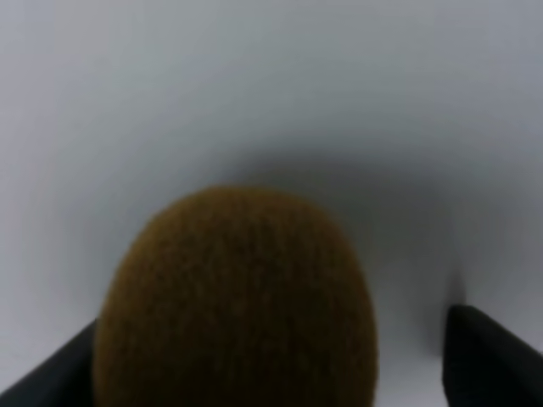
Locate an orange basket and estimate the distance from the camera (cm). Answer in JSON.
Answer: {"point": null, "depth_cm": null}
